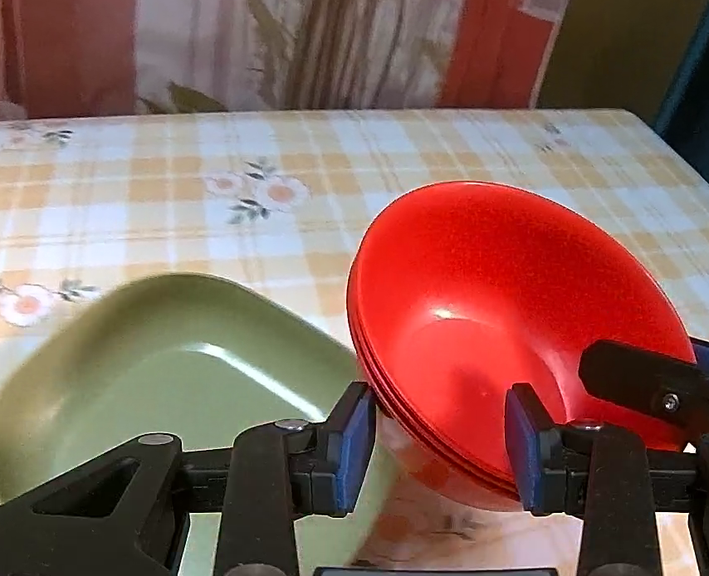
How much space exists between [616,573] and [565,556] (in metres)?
0.227

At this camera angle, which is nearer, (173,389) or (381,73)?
(173,389)

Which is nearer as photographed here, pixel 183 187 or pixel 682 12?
pixel 183 187

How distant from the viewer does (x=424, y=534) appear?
10.18 inches

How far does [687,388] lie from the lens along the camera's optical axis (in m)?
0.153

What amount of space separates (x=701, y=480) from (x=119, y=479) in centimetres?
9.1

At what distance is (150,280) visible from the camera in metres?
0.275

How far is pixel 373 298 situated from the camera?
0.612ft

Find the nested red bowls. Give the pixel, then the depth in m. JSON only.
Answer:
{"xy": [500, 320], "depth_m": 0.221}

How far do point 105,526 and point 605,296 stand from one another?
0.187 metres

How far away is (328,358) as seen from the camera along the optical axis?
0.273m

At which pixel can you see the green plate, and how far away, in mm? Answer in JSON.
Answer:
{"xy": [184, 378], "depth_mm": 285}

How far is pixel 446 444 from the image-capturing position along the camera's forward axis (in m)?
0.148

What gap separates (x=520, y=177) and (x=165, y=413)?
331 millimetres

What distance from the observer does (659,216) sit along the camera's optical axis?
18.42 inches

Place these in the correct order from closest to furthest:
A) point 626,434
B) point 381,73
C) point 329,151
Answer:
point 626,434 → point 329,151 → point 381,73

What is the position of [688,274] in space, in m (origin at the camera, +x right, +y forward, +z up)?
(0.249, 0.418, 0.008)

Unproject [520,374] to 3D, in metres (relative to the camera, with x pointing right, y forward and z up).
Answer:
(0.058, 0.212, -0.031)

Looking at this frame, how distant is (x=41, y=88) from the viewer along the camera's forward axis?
51.2cm
